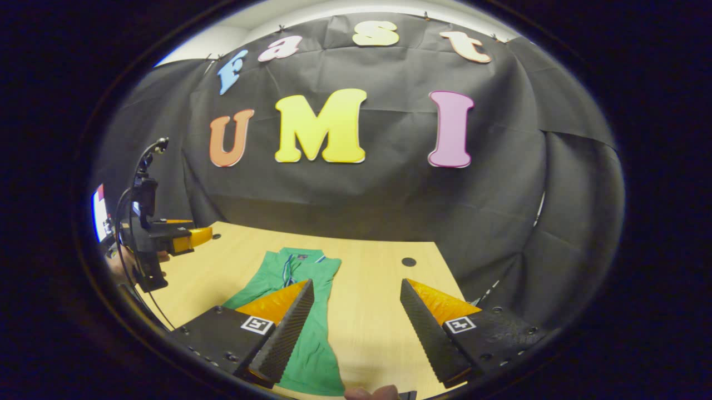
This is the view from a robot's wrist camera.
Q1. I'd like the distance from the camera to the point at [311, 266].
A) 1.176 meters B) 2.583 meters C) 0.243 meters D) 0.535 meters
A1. D

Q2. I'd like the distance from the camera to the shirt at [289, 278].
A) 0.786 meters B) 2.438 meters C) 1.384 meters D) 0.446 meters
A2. D

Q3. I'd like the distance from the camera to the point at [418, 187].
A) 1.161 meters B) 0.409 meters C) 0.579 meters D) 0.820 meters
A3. C

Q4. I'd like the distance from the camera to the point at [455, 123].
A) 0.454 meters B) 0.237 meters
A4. A

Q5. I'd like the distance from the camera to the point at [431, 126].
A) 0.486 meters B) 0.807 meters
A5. A

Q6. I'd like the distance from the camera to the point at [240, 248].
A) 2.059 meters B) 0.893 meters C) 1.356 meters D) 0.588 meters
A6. D

